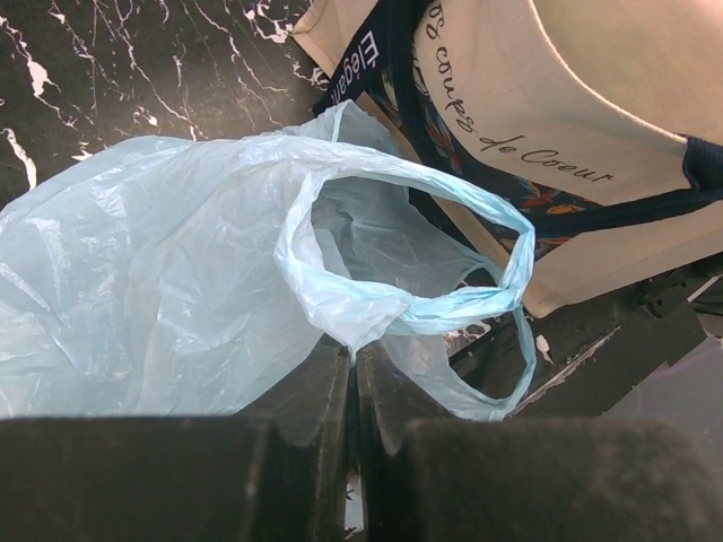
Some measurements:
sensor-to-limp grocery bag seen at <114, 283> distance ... 218 millimetres.
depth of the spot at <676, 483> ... 31 millimetres.
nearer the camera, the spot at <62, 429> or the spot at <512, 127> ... The spot at <62, 429>.
